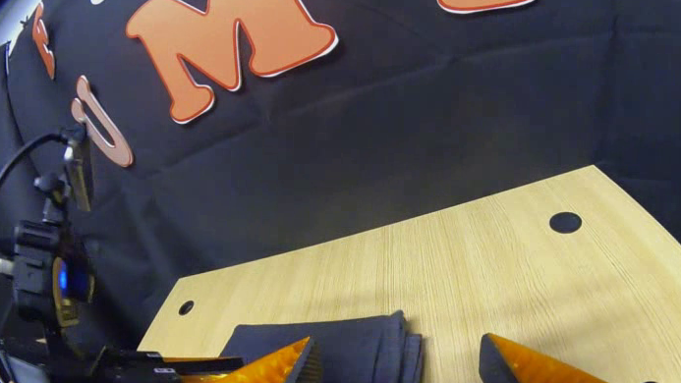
Prompt: What is the distance between the camera and point (591, 142)? Measure in inches. Digits only.
Response: 18.5

Prompt: What's the distance to point (619, 355) from the camera position? Measure in inches. Digits only.
Response: 7.8

Prompt: From where the camera stands, is point (588, 288) or point (524, 85) closer?
Response: point (588, 288)

Prompt: Which one is deeper in the image, point (344, 182) or point (138, 314)?
Response: point (138, 314)

Prompt: Distance between point (569, 95) and point (619, 355) please
Measure in inches. Digits only.
Response: 18.6

Prompt: What's the distance to point (569, 95) from the camera position? Measure in inches. Digits only.
Response: 16.6

Prompt: What's the as-the-crow-flies distance from point (591, 142) to point (524, 85)? Measure in inches. Digits only.
Response: 8.4

Prompt: Next, the distance between point (344, 182) and point (138, 314). Measure in inches. Digits only.
Response: 43.7

